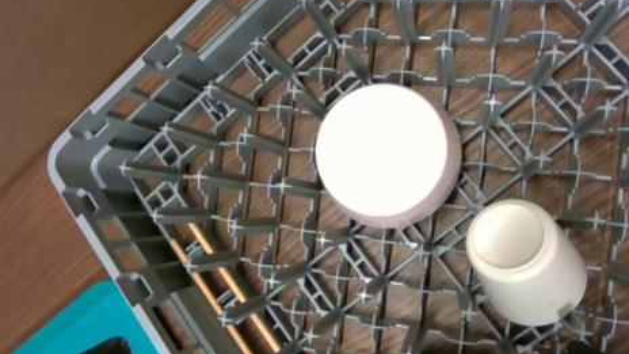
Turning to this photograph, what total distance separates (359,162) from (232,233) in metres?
0.18

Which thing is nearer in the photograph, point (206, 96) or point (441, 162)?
point (441, 162)

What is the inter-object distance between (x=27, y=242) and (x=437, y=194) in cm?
49.4

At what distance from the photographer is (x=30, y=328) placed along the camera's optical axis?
53.2 cm

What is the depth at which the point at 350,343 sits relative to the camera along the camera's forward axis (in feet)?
1.32

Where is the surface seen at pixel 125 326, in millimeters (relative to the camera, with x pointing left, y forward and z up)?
(206, 485, -164)

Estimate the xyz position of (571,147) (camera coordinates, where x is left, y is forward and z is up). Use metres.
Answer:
(-0.214, 0.353, 0.025)

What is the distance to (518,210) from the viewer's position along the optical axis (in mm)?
273

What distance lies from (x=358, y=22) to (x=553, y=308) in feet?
0.97

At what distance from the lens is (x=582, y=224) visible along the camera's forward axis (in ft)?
1.12

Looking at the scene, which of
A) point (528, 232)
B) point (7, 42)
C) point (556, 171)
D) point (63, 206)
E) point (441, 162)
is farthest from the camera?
point (63, 206)

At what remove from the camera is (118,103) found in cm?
40.7

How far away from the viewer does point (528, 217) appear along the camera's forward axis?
26.8 centimetres

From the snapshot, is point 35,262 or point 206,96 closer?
point 206,96

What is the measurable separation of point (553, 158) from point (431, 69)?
5.11 inches

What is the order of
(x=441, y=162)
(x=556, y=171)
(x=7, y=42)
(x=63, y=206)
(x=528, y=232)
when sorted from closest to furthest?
(x=528, y=232), (x=441, y=162), (x=556, y=171), (x=7, y=42), (x=63, y=206)

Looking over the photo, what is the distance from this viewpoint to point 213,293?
17.19 inches

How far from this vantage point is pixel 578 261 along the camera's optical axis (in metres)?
0.29

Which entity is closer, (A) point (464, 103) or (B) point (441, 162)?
(B) point (441, 162)

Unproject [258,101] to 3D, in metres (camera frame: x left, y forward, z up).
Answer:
(0.055, 0.452, 0.076)

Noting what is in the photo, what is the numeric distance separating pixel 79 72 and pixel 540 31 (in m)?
0.45

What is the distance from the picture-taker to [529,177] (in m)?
0.36

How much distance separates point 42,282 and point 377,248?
0.41 metres
